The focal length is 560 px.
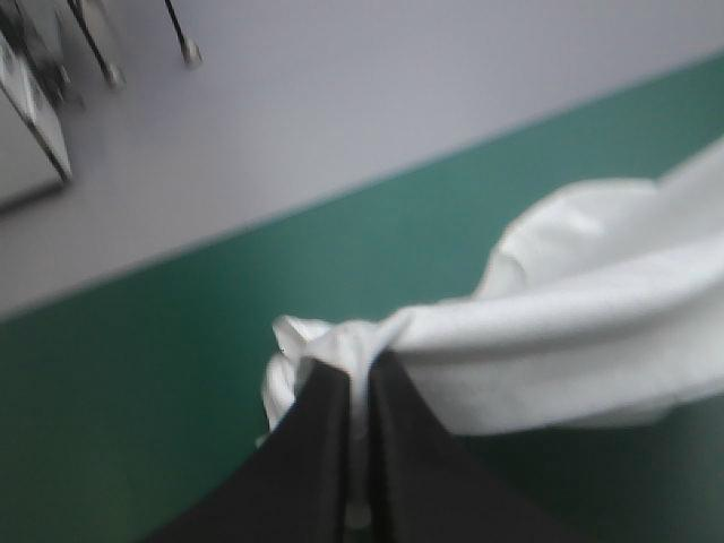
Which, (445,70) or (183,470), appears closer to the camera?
(183,470)

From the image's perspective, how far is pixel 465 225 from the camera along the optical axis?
27.74 inches

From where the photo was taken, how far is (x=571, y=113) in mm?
810

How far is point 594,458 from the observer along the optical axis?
509mm

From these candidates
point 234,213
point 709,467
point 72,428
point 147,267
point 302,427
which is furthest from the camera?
point 234,213

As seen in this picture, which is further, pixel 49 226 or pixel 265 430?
pixel 49 226

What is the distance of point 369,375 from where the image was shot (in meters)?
0.104

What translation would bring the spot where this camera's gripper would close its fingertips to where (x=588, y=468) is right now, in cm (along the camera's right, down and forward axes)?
(20.5, 16.9, 38.4)

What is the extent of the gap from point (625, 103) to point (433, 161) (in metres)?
0.288

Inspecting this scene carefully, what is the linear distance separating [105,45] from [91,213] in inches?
45.02

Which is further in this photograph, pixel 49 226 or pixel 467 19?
pixel 467 19

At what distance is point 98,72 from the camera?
2.607 meters

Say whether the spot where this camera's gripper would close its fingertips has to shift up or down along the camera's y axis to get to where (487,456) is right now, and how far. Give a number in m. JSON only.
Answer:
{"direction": "down", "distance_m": 0.166}

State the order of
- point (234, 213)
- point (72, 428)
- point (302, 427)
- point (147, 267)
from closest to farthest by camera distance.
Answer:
1. point (302, 427)
2. point (72, 428)
3. point (147, 267)
4. point (234, 213)

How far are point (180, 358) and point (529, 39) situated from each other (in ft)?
6.933

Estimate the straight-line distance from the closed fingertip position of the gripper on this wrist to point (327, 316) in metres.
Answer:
0.530

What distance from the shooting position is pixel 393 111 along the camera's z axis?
2126 millimetres

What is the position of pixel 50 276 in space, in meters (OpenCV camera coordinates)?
(-1.007, 0.108, 1.853)

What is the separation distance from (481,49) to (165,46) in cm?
146.1

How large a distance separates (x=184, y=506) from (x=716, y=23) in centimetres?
254.6

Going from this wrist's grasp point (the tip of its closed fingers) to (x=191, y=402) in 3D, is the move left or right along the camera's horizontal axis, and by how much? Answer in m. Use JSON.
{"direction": "left", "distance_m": 0.178}

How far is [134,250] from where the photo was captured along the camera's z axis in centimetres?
187.3

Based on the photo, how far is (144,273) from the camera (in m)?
0.726

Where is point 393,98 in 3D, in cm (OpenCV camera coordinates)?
(13.9, -56.3, 217.4)

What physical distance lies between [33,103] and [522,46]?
1.885m

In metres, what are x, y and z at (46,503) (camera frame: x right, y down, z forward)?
(-0.303, 0.255, 0.553)

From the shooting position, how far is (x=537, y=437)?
0.527m
